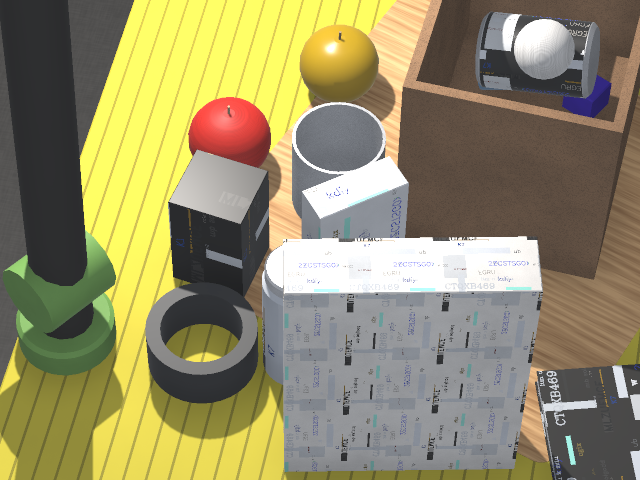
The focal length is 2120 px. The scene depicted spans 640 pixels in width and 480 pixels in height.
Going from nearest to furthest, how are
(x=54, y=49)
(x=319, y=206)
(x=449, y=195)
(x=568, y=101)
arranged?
(x=54, y=49), (x=319, y=206), (x=449, y=195), (x=568, y=101)

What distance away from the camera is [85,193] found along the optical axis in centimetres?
210.6

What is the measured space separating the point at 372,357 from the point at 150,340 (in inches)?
10.35

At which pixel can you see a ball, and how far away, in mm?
(544, 49), 1974 mm

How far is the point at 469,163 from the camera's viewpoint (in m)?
1.962

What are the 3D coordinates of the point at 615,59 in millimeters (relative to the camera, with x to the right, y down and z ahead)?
(309, -188, 2217)

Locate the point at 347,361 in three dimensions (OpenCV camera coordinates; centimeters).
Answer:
(2.3, 10.1, 177.4)

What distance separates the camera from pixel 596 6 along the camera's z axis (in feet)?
7.125

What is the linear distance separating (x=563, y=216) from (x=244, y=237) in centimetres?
29.9

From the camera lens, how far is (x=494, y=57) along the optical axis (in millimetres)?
2044

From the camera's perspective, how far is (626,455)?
1.908m

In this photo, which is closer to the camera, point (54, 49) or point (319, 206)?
point (54, 49)

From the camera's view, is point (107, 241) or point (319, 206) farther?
point (107, 241)

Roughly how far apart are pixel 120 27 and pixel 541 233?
4.093ft

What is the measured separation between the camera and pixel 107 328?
1.966 meters

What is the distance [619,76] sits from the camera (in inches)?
86.73

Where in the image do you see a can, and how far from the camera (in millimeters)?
(507, 70), 2045 millimeters

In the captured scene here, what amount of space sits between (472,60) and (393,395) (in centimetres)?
51.9

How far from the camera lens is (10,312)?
280.3 cm
